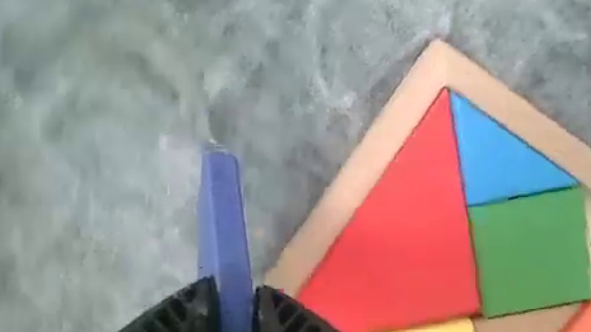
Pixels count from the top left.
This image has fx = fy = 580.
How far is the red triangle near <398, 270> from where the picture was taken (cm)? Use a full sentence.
In camera coordinates, the red triangle near <398, 270> has a depth of 17.6 centimeters.

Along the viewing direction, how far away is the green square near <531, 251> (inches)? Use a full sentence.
From the lens, the green square near <531, 251> is about 7.0 inches away.

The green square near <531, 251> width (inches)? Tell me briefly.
In reality, the green square near <531, 251> is 1.3 inches wide.

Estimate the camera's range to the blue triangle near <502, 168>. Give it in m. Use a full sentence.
The z-distance from the camera to the blue triangle near <502, 168> is 0.174 meters.

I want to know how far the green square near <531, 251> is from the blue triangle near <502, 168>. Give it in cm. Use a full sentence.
The segment joining the green square near <531, 251> and the blue triangle near <502, 168> has a length of 2.7 centimeters.

